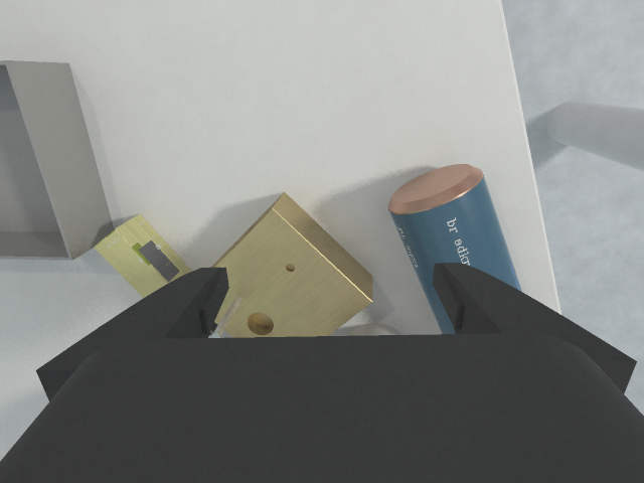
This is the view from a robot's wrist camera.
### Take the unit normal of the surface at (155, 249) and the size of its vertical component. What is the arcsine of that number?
0°

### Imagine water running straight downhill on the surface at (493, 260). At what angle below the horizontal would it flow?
34°

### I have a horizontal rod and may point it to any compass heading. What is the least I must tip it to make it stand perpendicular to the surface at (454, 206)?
78°

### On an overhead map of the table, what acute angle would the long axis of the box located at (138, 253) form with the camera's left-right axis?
53°

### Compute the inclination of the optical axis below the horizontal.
66°

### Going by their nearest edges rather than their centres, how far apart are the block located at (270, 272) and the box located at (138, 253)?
0.6 cm

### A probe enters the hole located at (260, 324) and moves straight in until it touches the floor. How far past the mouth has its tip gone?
1.0 cm

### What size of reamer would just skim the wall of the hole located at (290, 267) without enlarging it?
0.6 cm

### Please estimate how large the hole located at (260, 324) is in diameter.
1.8 cm

